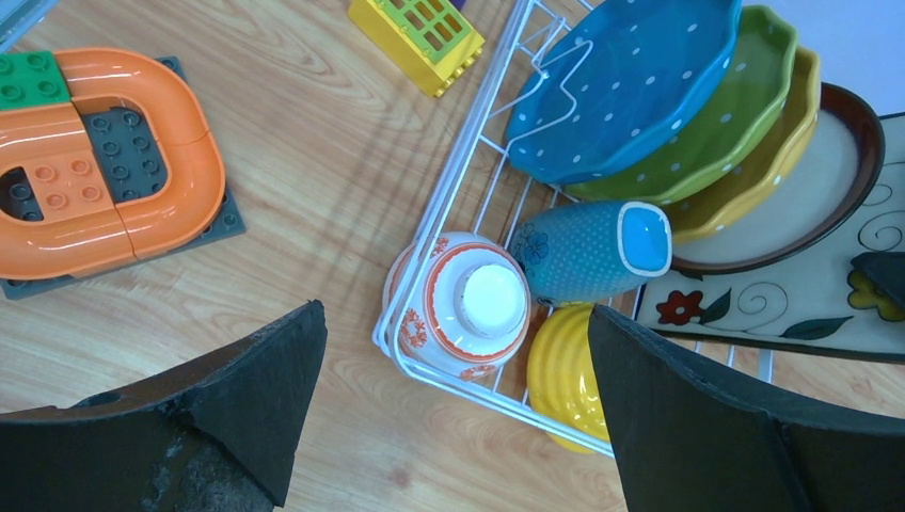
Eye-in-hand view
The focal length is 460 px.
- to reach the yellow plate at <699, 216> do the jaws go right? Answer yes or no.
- Yes
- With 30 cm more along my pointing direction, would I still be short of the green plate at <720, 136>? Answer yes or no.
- No
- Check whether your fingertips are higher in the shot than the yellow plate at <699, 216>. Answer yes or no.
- No.
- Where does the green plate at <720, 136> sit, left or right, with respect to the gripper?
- Right, no doubt.
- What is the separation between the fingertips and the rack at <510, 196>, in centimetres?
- The gap is 28.8 cm.
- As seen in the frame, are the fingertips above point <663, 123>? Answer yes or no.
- No.
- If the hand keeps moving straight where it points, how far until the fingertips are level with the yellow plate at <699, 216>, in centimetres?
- 15.7 cm in the pointing direction.
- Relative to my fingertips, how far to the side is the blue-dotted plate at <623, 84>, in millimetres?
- I'd say 120 mm to the right.
